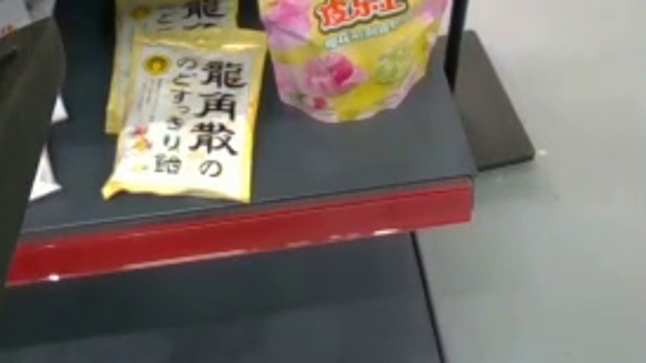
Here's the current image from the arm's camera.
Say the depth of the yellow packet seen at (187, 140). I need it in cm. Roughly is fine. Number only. 71
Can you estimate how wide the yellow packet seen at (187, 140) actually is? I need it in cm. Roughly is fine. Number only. 12
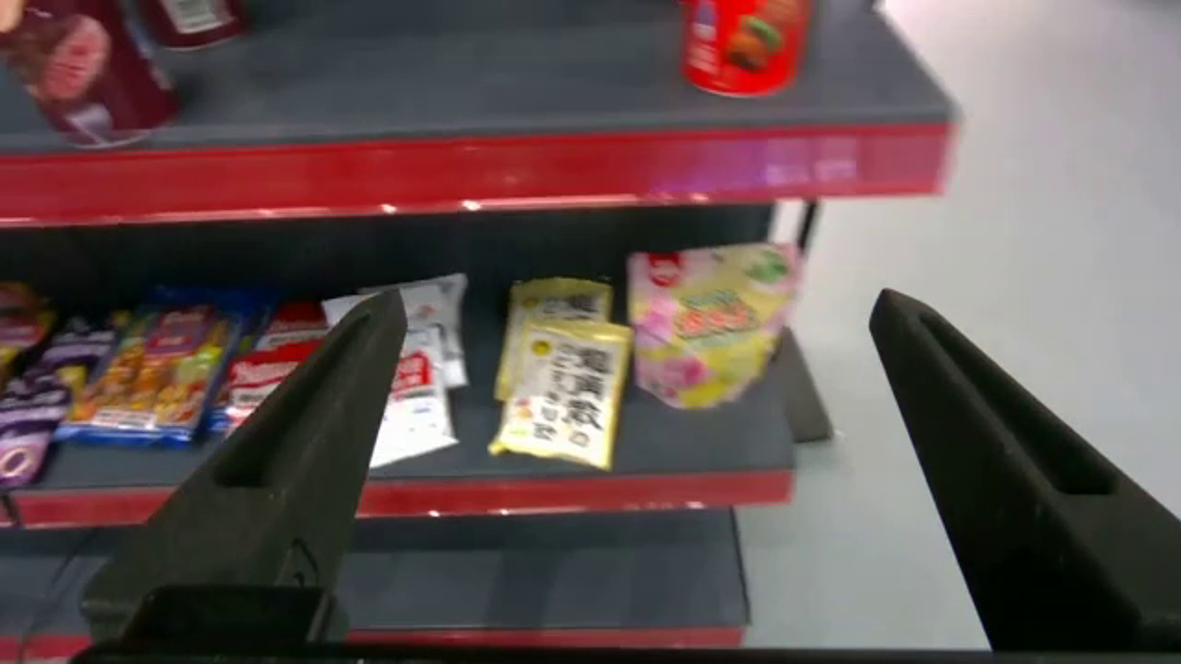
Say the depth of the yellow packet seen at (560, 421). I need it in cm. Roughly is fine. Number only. 68
